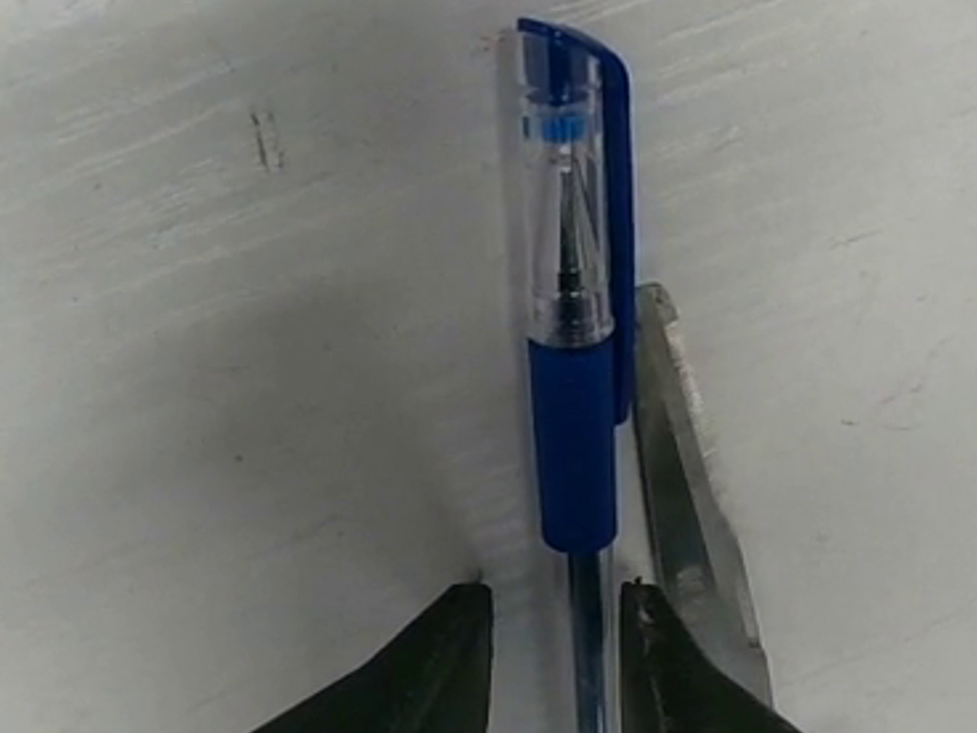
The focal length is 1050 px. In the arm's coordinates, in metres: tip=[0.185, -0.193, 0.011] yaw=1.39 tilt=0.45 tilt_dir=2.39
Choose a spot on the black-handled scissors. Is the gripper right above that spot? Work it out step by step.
Black-handled scissors: pixel (694, 508)
Spot straight below the gripper: (546, 595)
Gap right in the picture ≈ 0.021 m
Gap up in the picture ≈ 0.013 m
Picture right, in the arm's axes = (cos(yaw), sin(yaw)) = (cos(1.39), sin(1.39)) = (0.180, 0.984)
Picture up, in the arm's axes = (-sin(yaw), cos(yaw)) = (-0.984, 0.180)
Move = gap right * picture right + gap up * picture up = 0.021 * (0.180, 0.984) + 0.013 * (-0.984, 0.180) = (-0.009, 0.023) m
New position = tip + move = (0.185, -0.193) + (-0.009, 0.023) = (0.176, -0.170) m
Distance to move = sqrt((-0.009)^2 + 0.023^2) = 0.025 m
Lined up (within 0.02 m)? 0.025 >= 0.02, so no
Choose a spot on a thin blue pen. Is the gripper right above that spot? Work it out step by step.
Thin blue pen: pixel (577, 373)
Spot straight below the gripper: (546, 595)
Gap right in the picture ≈ 0.002 m
Gap up in the picture ≈ 0.038 m
Picture right, in the arm's axes = (cos(yaw), sin(yaw)) = (cos(1.39), sin(1.39)) = (0.180, 0.984)
Picture up, in the arm's axes = (-sin(yaw), cos(yaw)) = (-0.984, 0.180)
Move = gap right * picture right + gap up * picture up = 0.002 * (0.180, 0.984) + 0.038 * (-0.984, 0.180) = (-0.037, 0.009) m
New position = tip + move = (0.185, -0.193) + (-0.037, 0.009) = (0.148, -0.184) m
Distance to move = sqrt((-0.037)^2 + 0.009^2) = 0.038 m
Lined up (within 0.02 m)? 0.038 >= 0.02, so no
